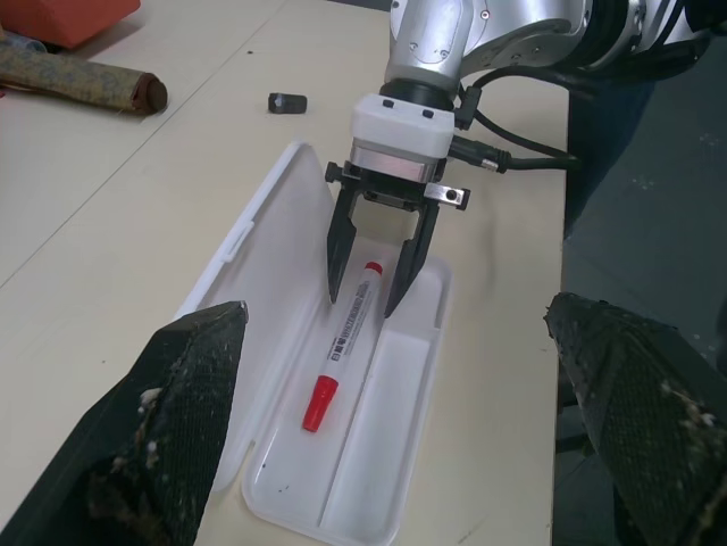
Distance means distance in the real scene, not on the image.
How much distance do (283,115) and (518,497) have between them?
38.0 centimetres

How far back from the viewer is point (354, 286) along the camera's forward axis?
31.6 cm

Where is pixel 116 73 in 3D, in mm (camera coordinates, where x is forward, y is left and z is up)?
(418, 234, 192)

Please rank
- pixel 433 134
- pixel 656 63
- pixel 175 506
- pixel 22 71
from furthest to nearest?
pixel 22 71, pixel 656 63, pixel 433 134, pixel 175 506

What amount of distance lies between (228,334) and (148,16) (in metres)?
0.627

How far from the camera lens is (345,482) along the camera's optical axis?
24.2 centimetres

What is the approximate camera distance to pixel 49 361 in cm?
27.3

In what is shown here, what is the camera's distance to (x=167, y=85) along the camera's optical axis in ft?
1.513

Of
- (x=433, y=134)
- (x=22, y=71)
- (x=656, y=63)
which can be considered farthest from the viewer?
(x=22, y=71)

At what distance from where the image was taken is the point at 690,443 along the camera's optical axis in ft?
0.198

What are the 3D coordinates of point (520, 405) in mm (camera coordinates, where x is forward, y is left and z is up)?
(274, -97, -80)

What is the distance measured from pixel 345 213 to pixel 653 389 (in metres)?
0.233

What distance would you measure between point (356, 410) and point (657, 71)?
12.12 inches

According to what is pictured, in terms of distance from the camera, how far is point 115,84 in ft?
1.354

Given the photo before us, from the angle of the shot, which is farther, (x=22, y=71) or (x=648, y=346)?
(x=22, y=71)

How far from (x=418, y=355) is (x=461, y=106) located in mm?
153

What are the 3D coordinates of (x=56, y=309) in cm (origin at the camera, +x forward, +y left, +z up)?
(29.3, 20.4, -2.3)

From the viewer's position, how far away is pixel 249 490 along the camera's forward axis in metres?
0.238

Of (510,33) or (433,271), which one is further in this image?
(433,271)

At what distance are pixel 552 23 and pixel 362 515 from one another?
0.288m

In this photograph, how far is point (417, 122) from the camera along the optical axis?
0.707 feet

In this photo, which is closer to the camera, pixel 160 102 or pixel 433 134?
pixel 433 134

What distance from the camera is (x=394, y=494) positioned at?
24.1cm
